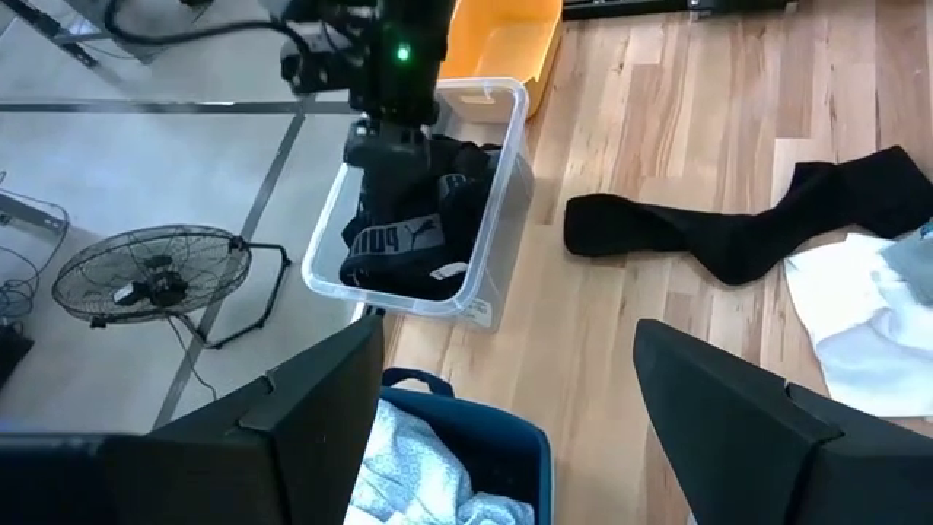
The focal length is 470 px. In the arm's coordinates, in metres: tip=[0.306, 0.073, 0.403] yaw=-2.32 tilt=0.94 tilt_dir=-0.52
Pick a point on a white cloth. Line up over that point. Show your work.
White cloth: pixel (866, 320)
Going straight down, the gripper lands at: (616, 505)
Gap right in the image ≈ 0.230 m
Gap up in the image ≈ 0.127 m
Image right, in the arm's axes = (cos(yaw), sin(yaw)) = (cos(-2.32), sin(-2.32)) = (-0.681, -0.732)
Image up, in the arm's axes = (-sin(yaw), cos(yaw)) = (0.732, -0.681)
Move = gap right × image right + gap up × image up = 0.230 × (-0.681, -0.732) + 0.127 × (0.732, -0.681) = (-0.064, -0.255) m
Target = tip + move = (0.306, 0.073) + (-0.064, -0.255) = (0.242, -0.182) m
Distance to move = √((-0.064)² + (-0.255)²) = 0.263 m
Already lined up (within 0.02 m)? 0.263 ≥ 0.02, so no
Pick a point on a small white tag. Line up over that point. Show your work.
Small white tag: pixel (455, 269)
Going straight down, the gripper lands at: (616, 505)
Gap right in the image ≈ -0.108 m
Gap up in the image ≈ 0.193 m
Image right, in the arm's axes = (cos(yaw), sin(yaw)) = (cos(-2.32), sin(-2.32)) = (-0.681, -0.732)
Image up, in the arm's axes = (-sin(yaw), cos(yaw)) = (0.732, -0.681)
Move = gap right × image right + gap up × image up = -0.108 × (-0.681, -0.732) + 0.193 × (0.732, -0.681) = (0.215, -0.052) m
Target = tip + move = (0.306, 0.073) + (0.215, -0.052) = (0.521, 0.021) m
Distance to move = √(0.215² + (-0.052)²) = 0.221 m
Already lined up (within 0.02 m)? 0.221 ≥ 0.02, so no
